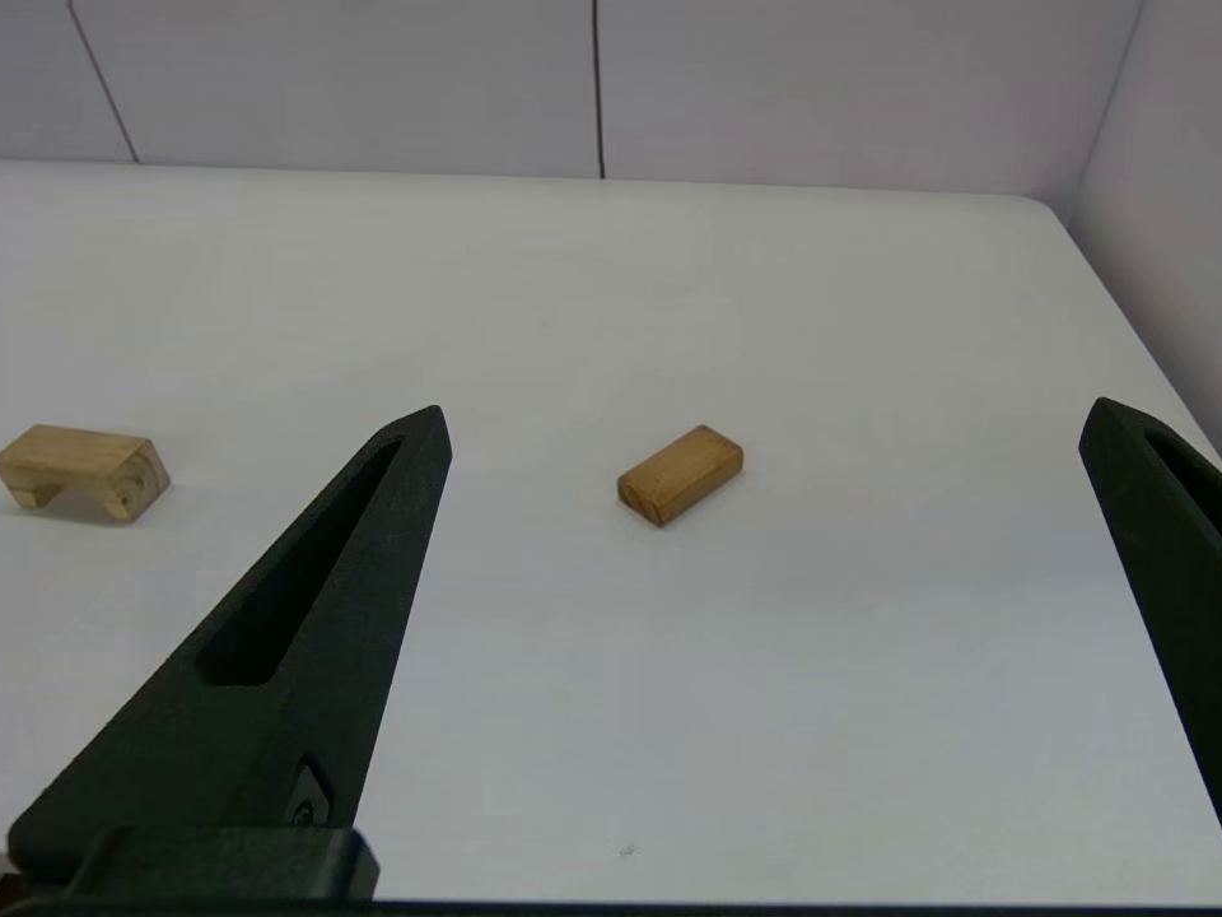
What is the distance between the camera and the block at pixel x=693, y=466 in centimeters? Approximately 38.8 cm
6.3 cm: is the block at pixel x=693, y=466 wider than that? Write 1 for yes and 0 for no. 0
